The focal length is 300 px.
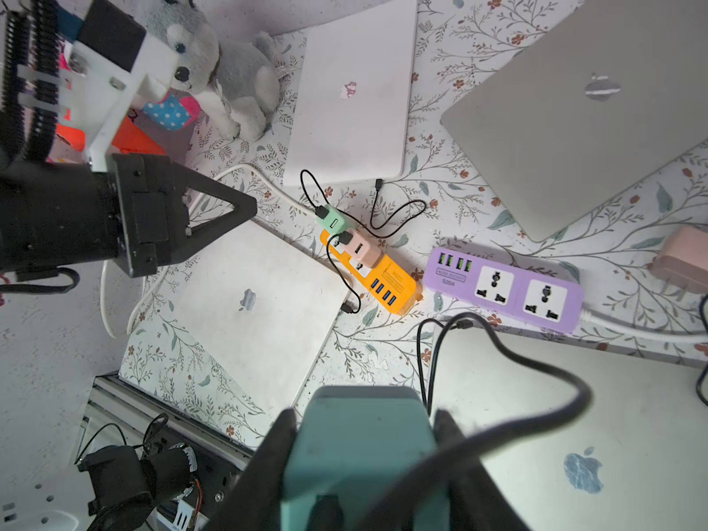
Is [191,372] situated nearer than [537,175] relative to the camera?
No

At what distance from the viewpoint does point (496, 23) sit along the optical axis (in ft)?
1.371

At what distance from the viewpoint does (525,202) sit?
0.342 metres

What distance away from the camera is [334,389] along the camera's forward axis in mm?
103

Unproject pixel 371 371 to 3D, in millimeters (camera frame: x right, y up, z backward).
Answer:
(24, -131, -395)

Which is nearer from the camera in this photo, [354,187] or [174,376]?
[354,187]

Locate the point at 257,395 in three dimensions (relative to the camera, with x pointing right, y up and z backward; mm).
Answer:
(-141, -178, -447)

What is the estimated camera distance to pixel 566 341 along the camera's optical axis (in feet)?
1.020

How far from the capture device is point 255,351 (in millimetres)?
465

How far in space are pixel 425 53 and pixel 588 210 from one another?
328 millimetres

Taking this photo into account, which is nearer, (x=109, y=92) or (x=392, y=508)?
(x=392, y=508)

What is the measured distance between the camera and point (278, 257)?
1.594 ft

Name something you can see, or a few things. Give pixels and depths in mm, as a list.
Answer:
- purple power strip (518, 286): 313 mm
- teal charger (358, 414): 90 mm

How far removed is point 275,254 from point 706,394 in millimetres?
512

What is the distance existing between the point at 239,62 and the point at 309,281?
37.0cm

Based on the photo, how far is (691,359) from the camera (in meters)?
0.267

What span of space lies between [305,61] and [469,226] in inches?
16.88

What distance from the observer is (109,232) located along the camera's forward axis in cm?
18.5
